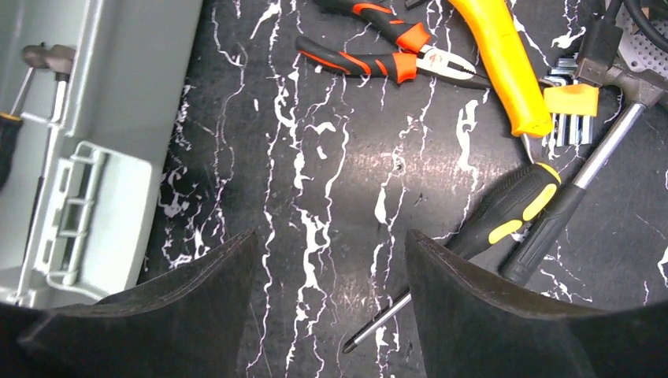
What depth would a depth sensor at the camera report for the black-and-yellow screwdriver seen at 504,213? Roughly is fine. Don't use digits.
twenty-three centimetres

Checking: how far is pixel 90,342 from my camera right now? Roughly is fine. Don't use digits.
five centimetres

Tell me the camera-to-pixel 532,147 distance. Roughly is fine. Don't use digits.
twenty-four centimetres

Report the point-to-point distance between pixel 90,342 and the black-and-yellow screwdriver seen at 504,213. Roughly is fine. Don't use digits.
twenty-three centimetres

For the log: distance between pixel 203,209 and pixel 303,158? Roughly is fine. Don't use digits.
ten centimetres

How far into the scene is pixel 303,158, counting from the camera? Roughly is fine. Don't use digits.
twenty-eight centimetres

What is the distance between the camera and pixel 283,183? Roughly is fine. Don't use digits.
twenty-eight centimetres

